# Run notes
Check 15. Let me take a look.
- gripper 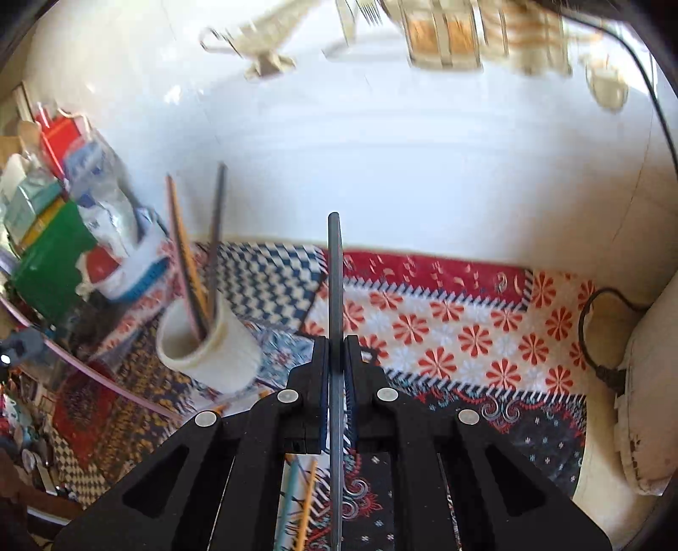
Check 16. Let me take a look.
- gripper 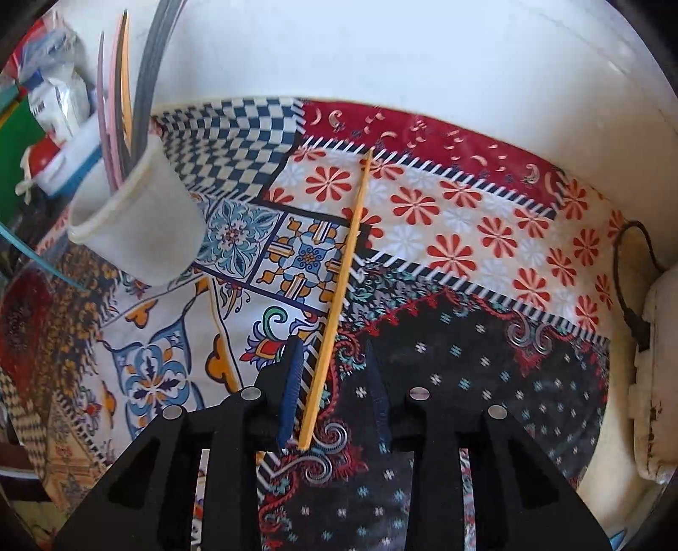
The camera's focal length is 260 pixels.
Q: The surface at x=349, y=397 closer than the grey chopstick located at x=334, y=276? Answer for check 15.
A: yes
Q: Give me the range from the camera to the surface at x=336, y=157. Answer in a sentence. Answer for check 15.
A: Its depth is about 26 centimeters.
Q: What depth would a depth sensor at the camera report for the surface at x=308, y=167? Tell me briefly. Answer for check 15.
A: Close to 28 centimeters.
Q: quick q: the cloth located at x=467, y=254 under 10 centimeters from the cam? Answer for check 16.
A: no
